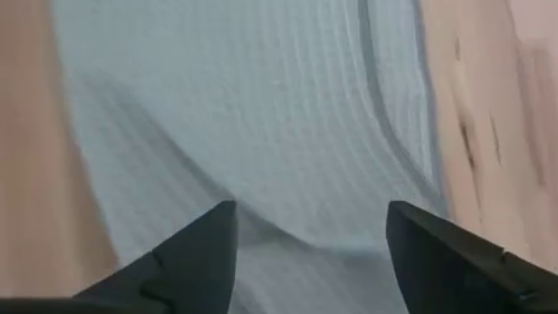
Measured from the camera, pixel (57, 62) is 179 millimetres away.
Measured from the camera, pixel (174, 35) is 193 millimetres away.
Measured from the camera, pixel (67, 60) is 180 millimetres away.
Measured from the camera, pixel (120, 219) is 182 millimetres away.
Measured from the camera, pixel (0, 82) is 172 millimetres away.
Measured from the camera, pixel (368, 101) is 219 millimetres away.
